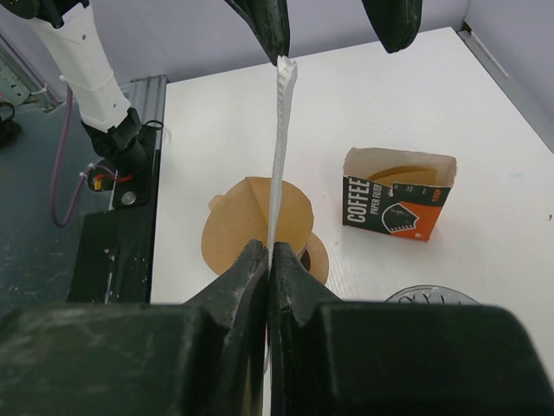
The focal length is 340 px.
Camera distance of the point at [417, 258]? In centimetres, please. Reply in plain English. The point at [417, 258] lies at roughly 50.4 cm from the camera.
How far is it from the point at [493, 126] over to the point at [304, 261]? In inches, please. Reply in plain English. The point at [493, 126] and the point at [304, 261] sit about 19.5 in from each other.
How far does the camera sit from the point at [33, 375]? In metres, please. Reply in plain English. The point at [33, 375] appears at a camera distance of 0.029 m.
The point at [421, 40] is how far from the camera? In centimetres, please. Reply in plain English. The point at [421, 40] is at a depth of 78.9 cm.
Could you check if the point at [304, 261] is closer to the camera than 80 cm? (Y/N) Y.
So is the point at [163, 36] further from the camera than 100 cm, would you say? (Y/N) N.
